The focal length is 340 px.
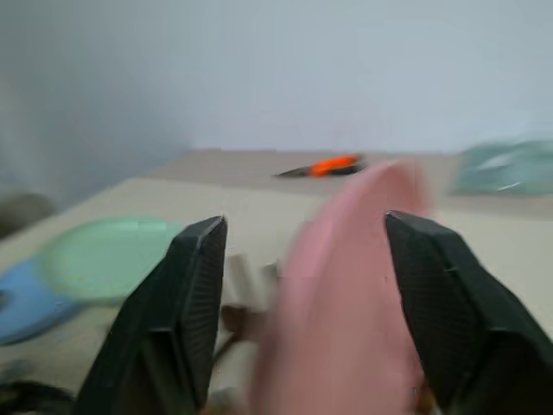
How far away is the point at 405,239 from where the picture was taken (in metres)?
0.09

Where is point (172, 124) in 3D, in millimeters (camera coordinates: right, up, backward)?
(-269, 226, -916)

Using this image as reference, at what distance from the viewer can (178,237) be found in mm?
79

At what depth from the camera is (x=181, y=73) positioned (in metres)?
0.83

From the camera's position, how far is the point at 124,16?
81.9 centimetres

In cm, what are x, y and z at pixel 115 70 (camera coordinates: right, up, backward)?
(-42.4, 37.2, -91.4)

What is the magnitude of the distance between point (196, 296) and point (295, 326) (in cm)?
3.4

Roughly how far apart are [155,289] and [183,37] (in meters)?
0.84

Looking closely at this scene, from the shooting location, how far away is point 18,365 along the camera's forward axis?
0.35 meters

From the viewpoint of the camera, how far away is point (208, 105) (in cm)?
83.3

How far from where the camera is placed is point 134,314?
6.2 cm

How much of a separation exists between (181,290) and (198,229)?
0.83 inches

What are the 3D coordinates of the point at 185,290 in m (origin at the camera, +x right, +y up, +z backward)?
(-0.017, -0.016, -0.065)

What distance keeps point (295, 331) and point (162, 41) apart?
87.8 cm

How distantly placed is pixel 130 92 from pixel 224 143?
12.50 inches

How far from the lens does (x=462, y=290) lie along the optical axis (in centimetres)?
6.3

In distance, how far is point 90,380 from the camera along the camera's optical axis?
0.05 metres

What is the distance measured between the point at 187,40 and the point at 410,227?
0.83m
